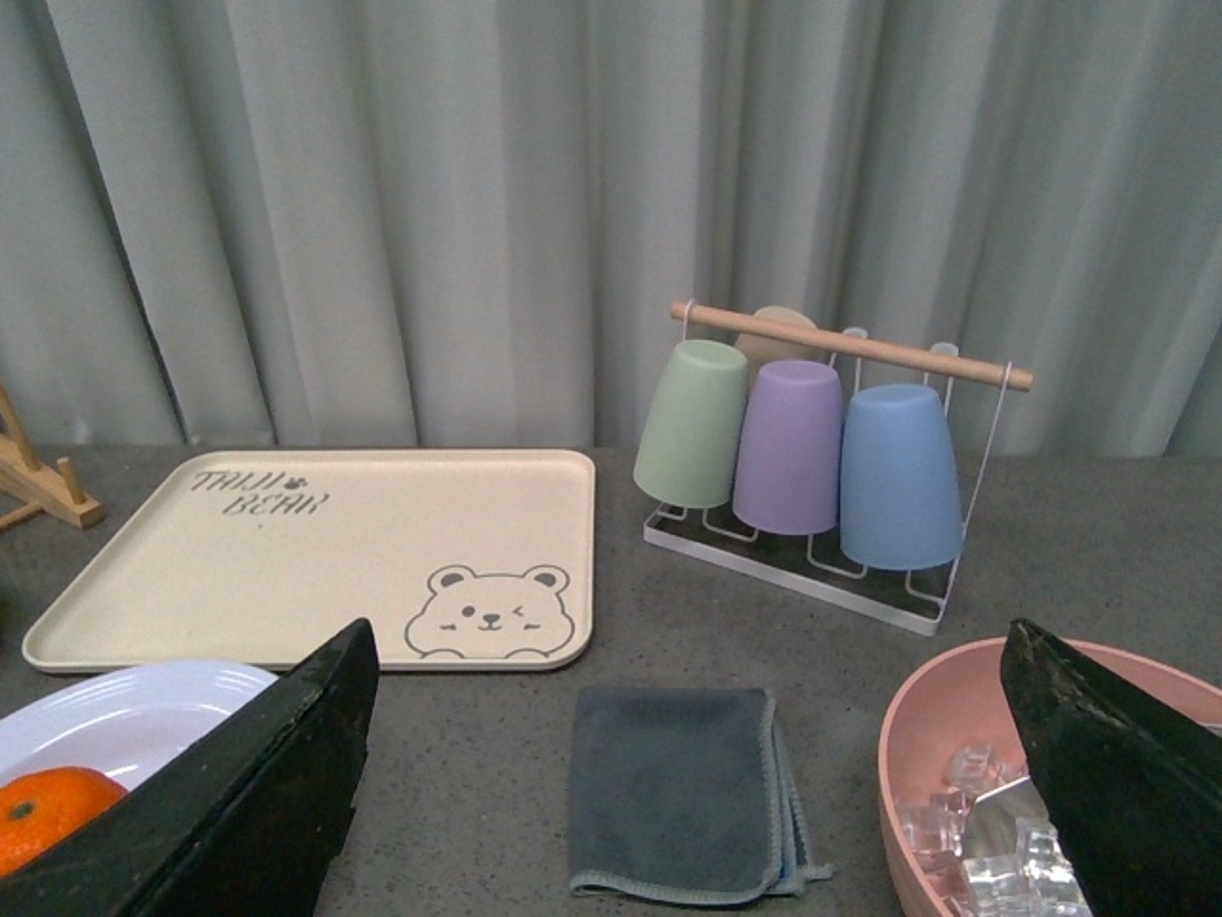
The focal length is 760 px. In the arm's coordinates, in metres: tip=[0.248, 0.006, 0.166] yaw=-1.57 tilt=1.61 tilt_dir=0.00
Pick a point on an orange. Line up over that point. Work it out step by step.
Orange: pixel (48, 803)
Where the gripper would land: below the picture
Error right in the picture ≈ -0.263 m
Error up in the picture ≈ 0.149 m
Picture right, in the arm's axes = (cos(yaw), sin(yaw)) = (cos(-1.57), sin(-1.57)) = (0.001, -1.000)
Picture up, in the arm's axes = (-sin(yaw), cos(yaw)) = (1.000, 0.001)
Move = error right × picture right + error up × picture up = -0.263 × (0.001, -1.000) + 0.149 × (1.000, 0.001) = (0.149, 0.263) m
New position = tip + move = (0.248, 0.006) + (0.149, 0.263) = (0.397, 0.269) m
Length of the move = √(0.149² + 0.263²) = 0.302 m
Already lined up (within 0.02 m)? 0.302 ≥ 0.02, so no
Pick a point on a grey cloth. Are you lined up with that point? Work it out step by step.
Grey cloth: pixel (684, 810)
Where the gripper would land: below the picture
Error right in the picture ≈ 0.025 m
Error up in the picture ≈ 0.187 m
Picture right, in the arm's axes = (cos(yaw), sin(yaw)) = (cos(-1.57), sin(-1.57)) = (0.001, -1.000)
Picture up, in the arm's axes = (-sin(yaw), cos(yaw)) = (1.000, 0.001)
Move = error right × picture right + error up × picture up = 0.025 × (0.001, -1.000) + 0.187 × (1.000, 0.001) = (0.187, -0.025) m
New position = tip + move = (0.248, 0.006) + (0.187, -0.025) = (0.435, -0.019) m
Length of the move = √(0.187² + (-0.025)²) = 0.189 m
Lined up (within 0.02 m)? 0.189 ≥ 0.02, so no
